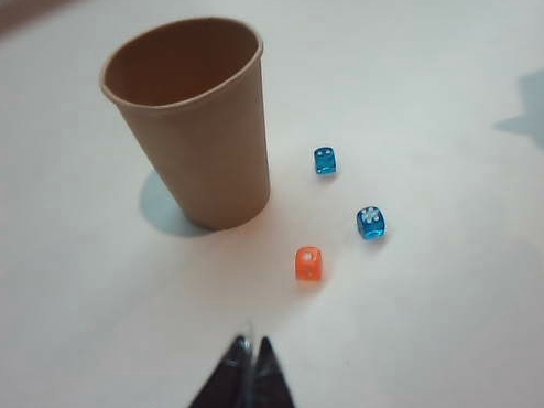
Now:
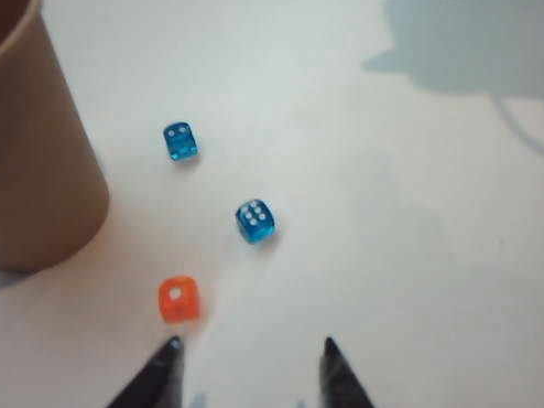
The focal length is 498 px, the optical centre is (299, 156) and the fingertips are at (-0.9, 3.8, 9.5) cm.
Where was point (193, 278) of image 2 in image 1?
[320, 251]
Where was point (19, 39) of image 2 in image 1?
[243, 74]
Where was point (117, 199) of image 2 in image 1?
[275, 193]
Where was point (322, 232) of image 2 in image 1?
[422, 240]
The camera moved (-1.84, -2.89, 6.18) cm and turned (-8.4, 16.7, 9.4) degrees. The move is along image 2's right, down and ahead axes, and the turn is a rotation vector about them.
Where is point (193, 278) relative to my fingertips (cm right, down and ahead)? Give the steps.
In image 1: (320, 251)
Lens distortion: small
With the camera's turn undone = (320, 251) rotated by (8.4, -16.7, -9.4) degrees = (183, 186)
Shift in y = 186 - 278 = -92 px
Pixels from centre = 186 - 156 = 30 px
Depth = (focal length * move down - pixels from centre * move ahead) / shift = (498 * (-2.89) - 30 * 6.18) / (-92) = (-1439.22 - 185.4) / (-92) = -1624.62 / (-92) = 17.7 cm
Right of the camera = (x - centre x) * depth / focal length = (193 - 299) * 17.7 / 498 = -3.8 cm
Down from the camera = (y - centre y) * depth / focal length = (278 - 156) * 17.7 / 498 = 4.3 cm
Offset = (right, down, depth) - fingertips = (-3.8, 4.3, 17.7) - (-0.9, 3.8, 9.5) = (-2.9, 0.5, 8.2) cm
Between the fingers? no
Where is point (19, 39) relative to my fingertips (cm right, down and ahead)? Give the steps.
In image 1: (243, 74)
Lens distortion: small
With the camera's turn undone = (243, 74) rotated by (8.4, -16.7, -9.4) degrees = (60, 10)
Shift in x = 60 - 19 = 41 px
Pixels from centre = 60 - 299 = -239 px
Depth = (focal length * move right - pixels from centre * move ahead) / shift = (498 * (-1.84) - (-239) * 6.18) / 41 = (-916.32 - (-1477.02)) / 41 = 560.7 / 41 = 13.7 cm
Right of the camera = (x - centre x) * depth / focal length = (19 - 299) * 13.7 / 498 = -7.7 cm
Down from the camera = (y - centre y) * depth / focal length = (39 - 156) * 13.7 / 498 = -3.2 cm
Offset = (right, down, depth) - fingertips = (-7.7, -3.2, 13.7) - (-0.9, 3.8, 9.5) = (-6.8, -7.0, 4.2) cm
Between the fingers? no
